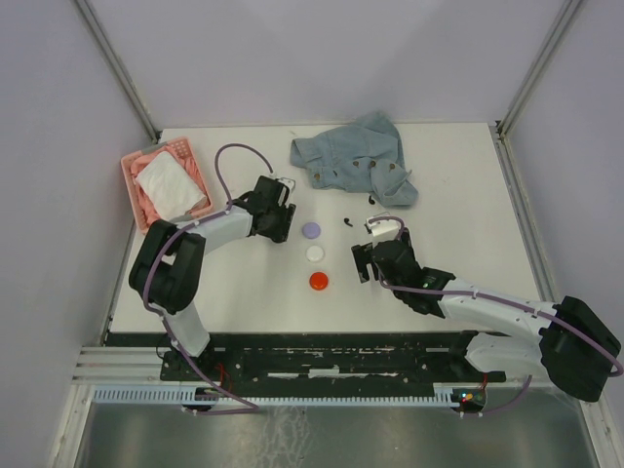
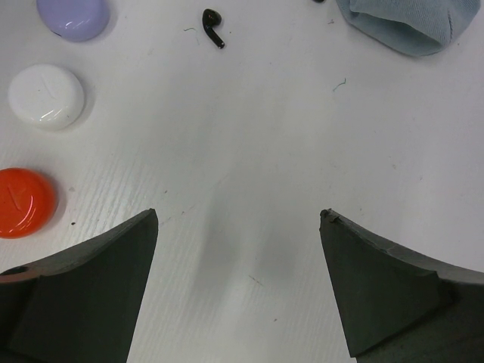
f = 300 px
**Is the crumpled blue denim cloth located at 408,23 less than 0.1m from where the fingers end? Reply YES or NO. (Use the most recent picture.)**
NO

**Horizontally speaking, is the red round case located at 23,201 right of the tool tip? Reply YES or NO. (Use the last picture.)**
NO

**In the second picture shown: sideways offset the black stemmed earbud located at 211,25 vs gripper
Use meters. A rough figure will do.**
0.02m left

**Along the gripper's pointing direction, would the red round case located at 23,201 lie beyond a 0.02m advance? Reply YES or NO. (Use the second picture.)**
YES

